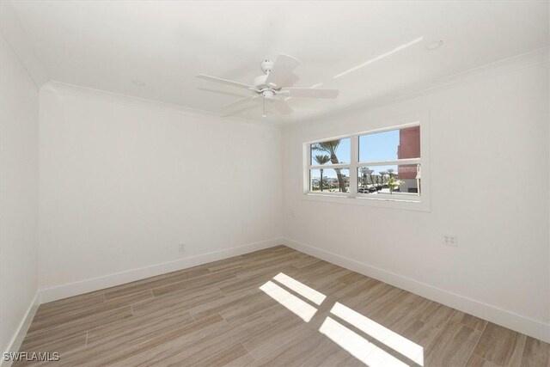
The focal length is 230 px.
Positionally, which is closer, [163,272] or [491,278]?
[491,278]

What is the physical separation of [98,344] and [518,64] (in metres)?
4.56

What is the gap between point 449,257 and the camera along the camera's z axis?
260cm

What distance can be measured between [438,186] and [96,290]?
14.4ft

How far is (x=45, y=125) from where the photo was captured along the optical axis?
8.77 ft

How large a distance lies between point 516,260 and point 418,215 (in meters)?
0.92

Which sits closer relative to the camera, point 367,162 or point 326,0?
point 326,0

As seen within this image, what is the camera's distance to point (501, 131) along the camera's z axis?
7.41 feet

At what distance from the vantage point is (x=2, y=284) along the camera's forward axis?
1.73 m

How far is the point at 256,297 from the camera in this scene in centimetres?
280

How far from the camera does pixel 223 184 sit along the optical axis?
4113 mm

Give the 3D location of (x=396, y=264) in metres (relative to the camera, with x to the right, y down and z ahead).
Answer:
(1.61, 1.07, 3.07)

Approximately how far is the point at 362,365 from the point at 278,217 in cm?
326

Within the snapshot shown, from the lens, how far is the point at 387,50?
6.63 feet

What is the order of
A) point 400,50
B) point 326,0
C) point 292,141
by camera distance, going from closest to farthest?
1. point 326,0
2. point 400,50
3. point 292,141

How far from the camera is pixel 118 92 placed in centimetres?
301

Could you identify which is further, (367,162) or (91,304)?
(367,162)

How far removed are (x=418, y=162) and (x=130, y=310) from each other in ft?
12.5

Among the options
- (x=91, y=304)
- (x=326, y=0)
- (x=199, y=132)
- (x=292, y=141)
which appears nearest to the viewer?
(x=326, y=0)

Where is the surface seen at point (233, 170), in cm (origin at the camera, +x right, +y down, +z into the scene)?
(-76, -23, 423)

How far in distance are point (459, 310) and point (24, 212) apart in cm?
449

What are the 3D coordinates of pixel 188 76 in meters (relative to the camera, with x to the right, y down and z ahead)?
(-0.94, -1.17, 2.53)

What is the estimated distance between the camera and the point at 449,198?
260 centimetres
